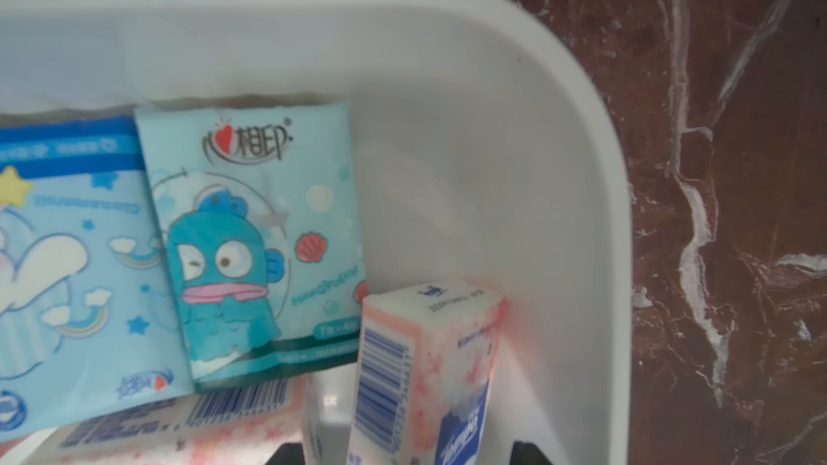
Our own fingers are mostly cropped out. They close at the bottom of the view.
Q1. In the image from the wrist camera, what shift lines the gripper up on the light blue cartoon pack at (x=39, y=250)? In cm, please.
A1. Move the gripper 9.2 centimeters left and 5.1 centimeters up.

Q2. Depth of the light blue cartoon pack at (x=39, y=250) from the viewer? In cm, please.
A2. Close to 8.7 centimeters.

